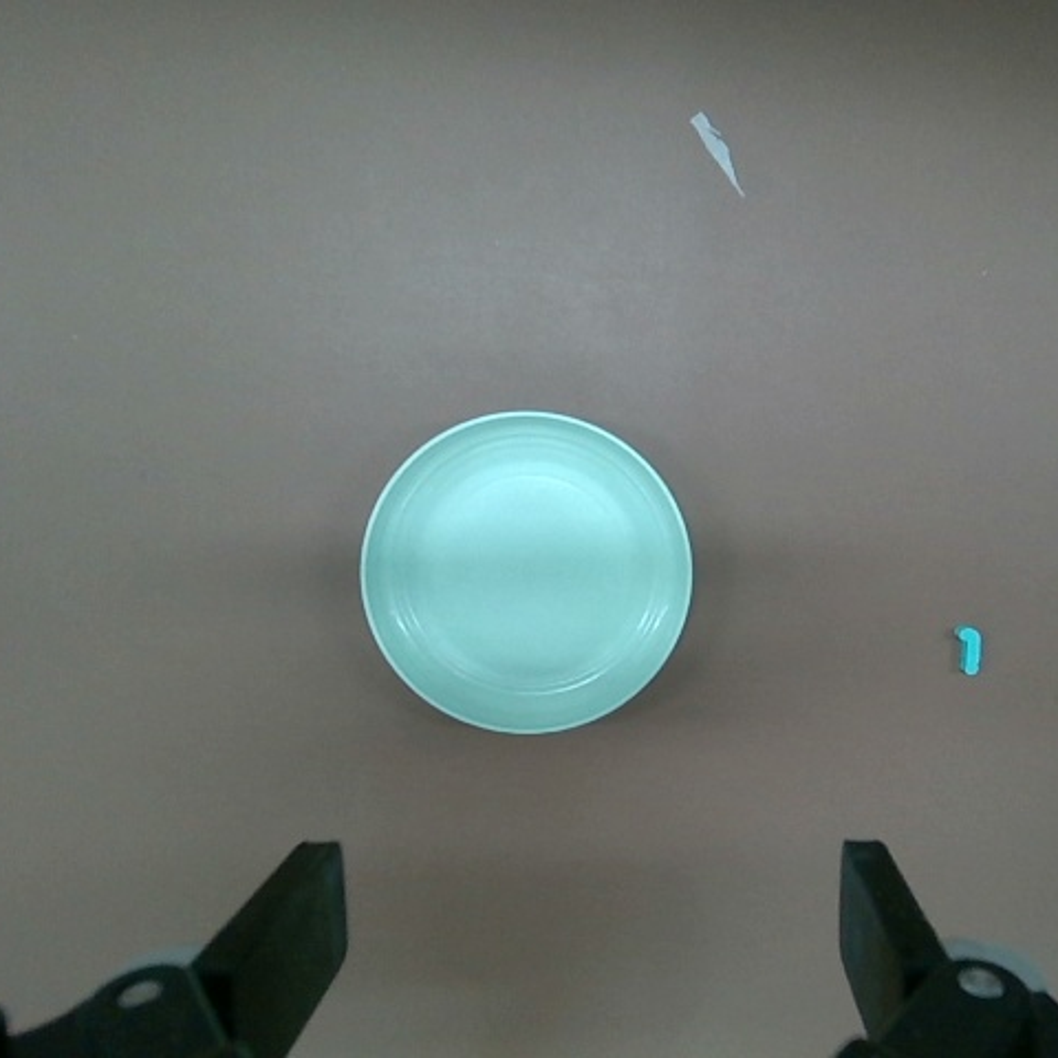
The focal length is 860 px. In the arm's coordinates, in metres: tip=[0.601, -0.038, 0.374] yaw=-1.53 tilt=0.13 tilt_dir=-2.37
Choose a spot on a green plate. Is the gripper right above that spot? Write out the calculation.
Green plate: pixel (525, 571)
Where the gripper would land: (577, 528)
Gap right in the picture ≈ -0.033 m
Gap up in the picture ≈ -0.027 m
Picture right, in the arm's axes = (cos(yaw), sin(yaw)) = (cos(-1.53), sin(-1.53)) = (0.041, -0.999)
Picture up, in the arm's axes = (-sin(yaw), cos(yaw)) = (0.999, 0.041)
Move = gap right · picture right + gap up · picture up = -0.033 · (0.041, -0.999) + (-0.027) · (0.999, 0.041) = (-0.028, 0.032) m
Target = tip + move = (0.601, -0.038) + (-0.028, 0.032) = (0.573, -0.006) m
Length of the move = √((-0.028)² + 0.032²) = 0.043 m
Lined up (within 0.02 m)? 0.043 ≥ 0.02, so no
